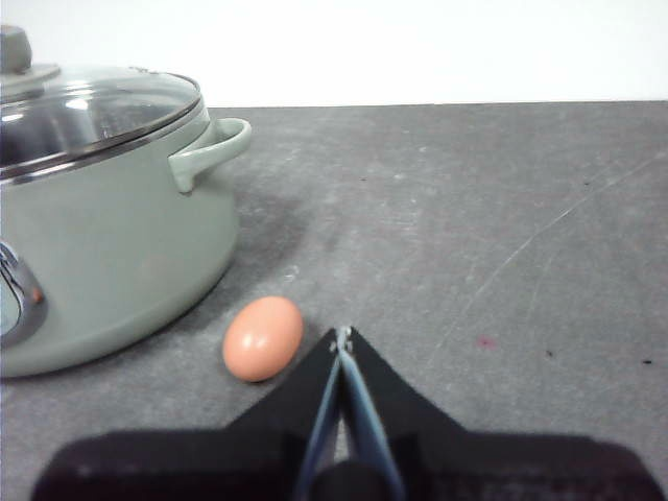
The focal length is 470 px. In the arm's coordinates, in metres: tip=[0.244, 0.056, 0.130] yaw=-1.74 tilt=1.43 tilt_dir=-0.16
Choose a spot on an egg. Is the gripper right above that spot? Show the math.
Egg: at (263, 336)
Spot straight below the gripper: below the image
Gap right in the image ≈ -0.051 m
Gap up in the image ≈ 0.111 m
Image right, in the arm's axes = (cos(yaw), sin(yaw)) = (cos(-1.74), sin(-1.74)) = (-0.168, -0.986)
Image up, in the arm's axes = (-sin(yaw), cos(yaw)) = (0.986, -0.168)
Move = gap right · image right + gap up · image up = -0.051 · (-0.168, -0.986) + 0.111 · (0.986, -0.168) = (0.118, 0.032) m
Goal = tip + move = (0.244, 0.056) + (0.118, 0.032) = (0.362, 0.088) m
Distance to move = √(0.118² + 0.032²) = 0.122 m
Lined up (within 0.02 m)? 0.122 ≥ 0.02, so no
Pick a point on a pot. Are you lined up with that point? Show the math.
Pot: at (105, 262)
Spot straight below the gripper: below the image
Gap right in the image ≈ -0.136 m
Gap up in the image ≈ 0.125 m
Image right, in the arm's axes = (cos(yaw), sin(yaw)) = (cos(-1.74), sin(-1.74)) = (-0.168, -0.986)
Image up, in the arm's axes = (-sin(yaw), cos(yaw)) = (0.986, -0.168)
Move = gap right · image right + gap up · image up = -0.136 · (-0.168, -0.986) + 0.125 · (0.986, -0.168) = (0.146, 0.113) m
Goal = tip + move = (0.244, 0.056) + (0.146, 0.113) = (0.390, 0.169) m
Distance to move = √(0.146² + 0.113²) = 0.185 m
Lined up (within 0.02 m)? 0.185 ≥ 0.02, so no
